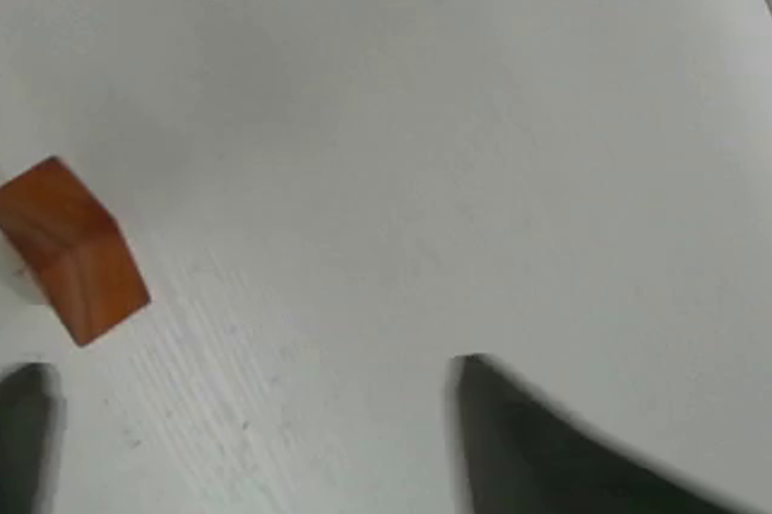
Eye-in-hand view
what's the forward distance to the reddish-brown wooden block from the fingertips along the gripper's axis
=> About 11.1 cm, forward only.
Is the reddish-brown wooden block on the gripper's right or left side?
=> Going by the photo, left.
